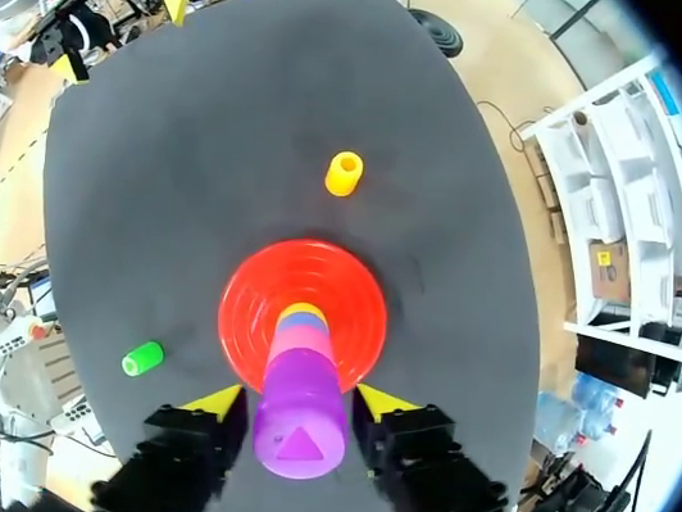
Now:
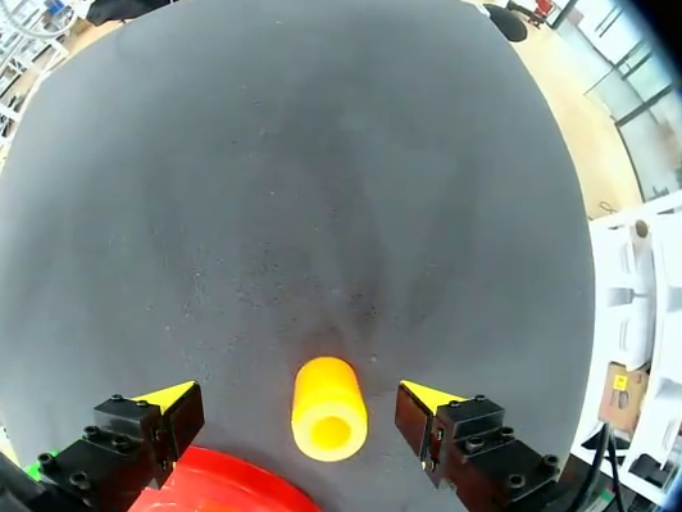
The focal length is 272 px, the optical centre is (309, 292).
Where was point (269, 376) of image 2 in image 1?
[315, 183]
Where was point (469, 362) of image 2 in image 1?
[407, 162]
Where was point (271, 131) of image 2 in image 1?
[283, 89]
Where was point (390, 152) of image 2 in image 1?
[341, 88]
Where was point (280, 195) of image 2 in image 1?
[297, 113]
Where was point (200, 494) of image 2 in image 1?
[295, 256]
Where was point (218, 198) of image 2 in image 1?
[268, 120]
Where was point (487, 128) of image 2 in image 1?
[387, 66]
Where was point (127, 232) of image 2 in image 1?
[216, 146]
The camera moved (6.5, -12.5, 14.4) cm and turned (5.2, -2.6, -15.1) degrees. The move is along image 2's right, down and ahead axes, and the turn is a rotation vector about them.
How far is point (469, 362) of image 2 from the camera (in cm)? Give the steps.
Same point in image 1: (407, 162)
Lens distortion: too large to triangulate
Depth by eye ≈ 12.6 cm
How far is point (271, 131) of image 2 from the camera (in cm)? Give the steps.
Same point in image 1: (283, 89)
Lens distortion: too large to triangulate
Depth by eye ≈ 13.7 cm
